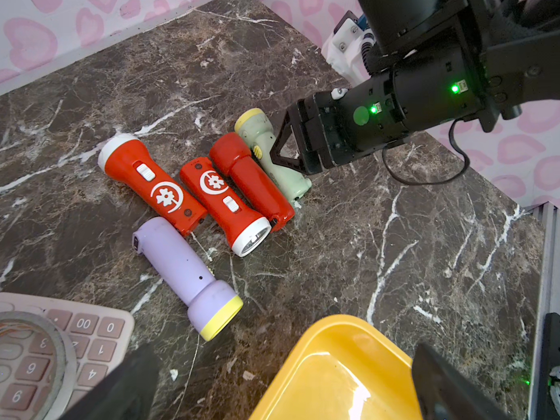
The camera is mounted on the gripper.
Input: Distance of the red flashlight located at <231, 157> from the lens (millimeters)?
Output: 317 millimeters.
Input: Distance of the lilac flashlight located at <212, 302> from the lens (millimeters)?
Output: 240 millimeters.
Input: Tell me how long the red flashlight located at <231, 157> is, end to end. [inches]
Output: 4.8 inches.
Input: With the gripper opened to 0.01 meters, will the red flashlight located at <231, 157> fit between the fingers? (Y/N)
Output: N.
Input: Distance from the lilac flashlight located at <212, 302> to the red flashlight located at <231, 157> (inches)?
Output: 6.0 inches.
